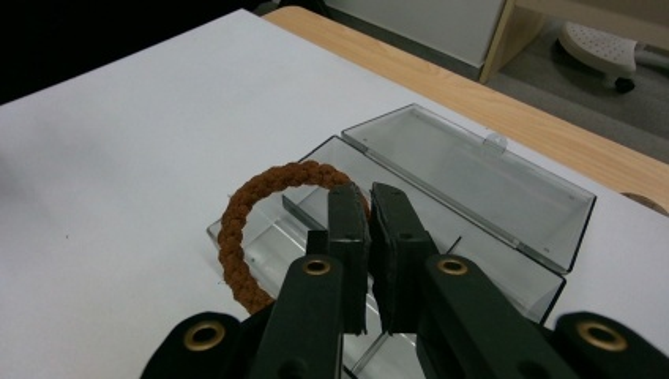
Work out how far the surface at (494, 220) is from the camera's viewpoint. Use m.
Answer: approx. 0.273 m
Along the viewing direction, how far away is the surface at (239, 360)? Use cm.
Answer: approx. 5.5 cm
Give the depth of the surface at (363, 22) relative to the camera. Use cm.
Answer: approx. 161.5 cm
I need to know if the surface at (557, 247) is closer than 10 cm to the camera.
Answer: no
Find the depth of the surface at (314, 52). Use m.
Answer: approx. 0.435 m
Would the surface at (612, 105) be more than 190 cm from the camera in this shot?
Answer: no
